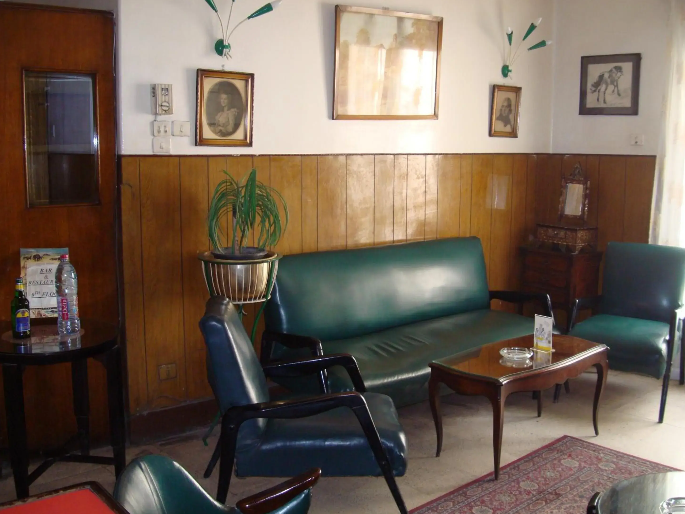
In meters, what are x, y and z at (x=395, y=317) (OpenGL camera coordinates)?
(0.31, -0.36, -4.20)

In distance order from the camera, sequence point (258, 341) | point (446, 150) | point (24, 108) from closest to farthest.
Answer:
point (24, 108) → point (258, 341) → point (446, 150)

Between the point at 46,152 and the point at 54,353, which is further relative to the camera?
the point at 46,152

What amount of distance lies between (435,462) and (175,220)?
1762 millimetres

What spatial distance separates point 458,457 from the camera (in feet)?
11.3

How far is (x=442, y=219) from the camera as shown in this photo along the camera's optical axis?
484 cm

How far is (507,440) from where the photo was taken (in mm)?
3653

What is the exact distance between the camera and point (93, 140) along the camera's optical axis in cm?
341

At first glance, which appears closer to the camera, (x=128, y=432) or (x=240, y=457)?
(x=240, y=457)

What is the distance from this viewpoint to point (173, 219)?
3.61 metres

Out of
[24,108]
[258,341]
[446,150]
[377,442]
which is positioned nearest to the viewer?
[377,442]

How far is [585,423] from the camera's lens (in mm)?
3893

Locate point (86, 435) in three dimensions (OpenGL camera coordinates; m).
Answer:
(-1.20, -0.84, -3.33)

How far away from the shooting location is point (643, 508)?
2.26 m

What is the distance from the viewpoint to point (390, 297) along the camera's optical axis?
4196mm

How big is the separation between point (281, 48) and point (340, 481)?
7.52ft

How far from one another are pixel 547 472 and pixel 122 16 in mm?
2910

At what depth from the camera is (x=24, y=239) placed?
10.8ft

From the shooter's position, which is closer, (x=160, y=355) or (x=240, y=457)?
(x=240, y=457)

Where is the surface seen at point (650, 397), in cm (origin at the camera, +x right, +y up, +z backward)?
(187, -85, -432)

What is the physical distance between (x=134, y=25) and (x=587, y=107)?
335 cm

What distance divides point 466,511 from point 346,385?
2.54 feet

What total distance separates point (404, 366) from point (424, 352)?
23 cm
